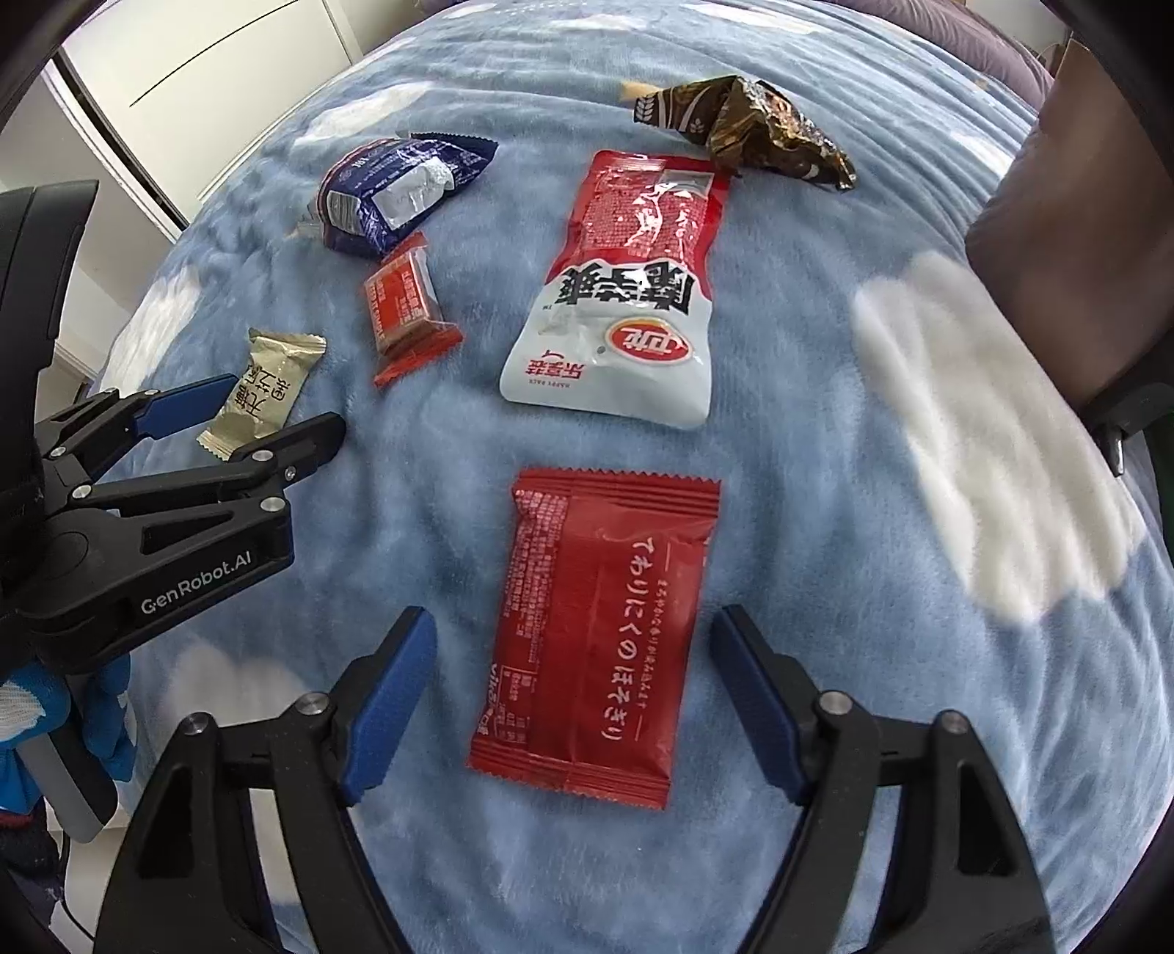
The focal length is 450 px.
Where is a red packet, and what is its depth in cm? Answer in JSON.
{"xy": [580, 713], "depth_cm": 10.4}
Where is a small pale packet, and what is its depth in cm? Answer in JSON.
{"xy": [258, 405], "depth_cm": 14.6}
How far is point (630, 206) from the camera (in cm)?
15.0
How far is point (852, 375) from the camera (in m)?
0.12
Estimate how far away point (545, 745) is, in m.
0.10
